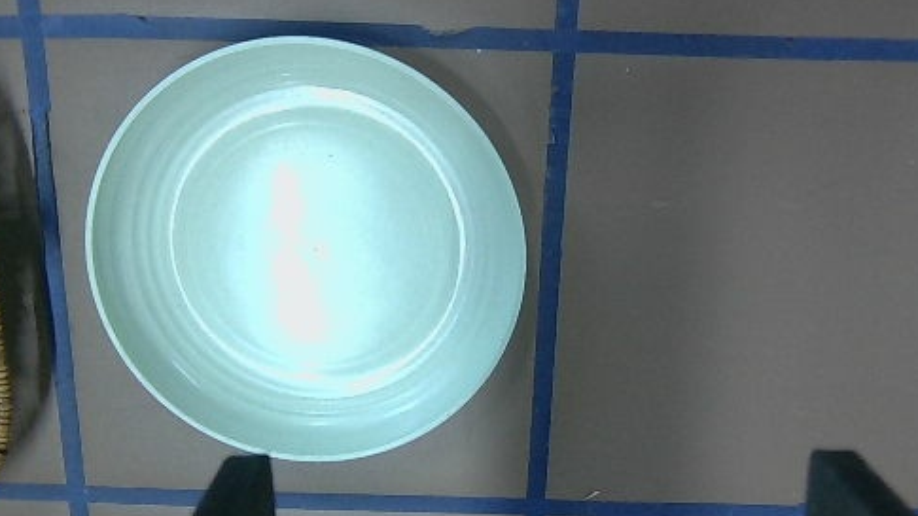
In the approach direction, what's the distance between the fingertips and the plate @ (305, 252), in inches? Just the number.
10.1
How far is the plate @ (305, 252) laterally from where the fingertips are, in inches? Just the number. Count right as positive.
-3.8
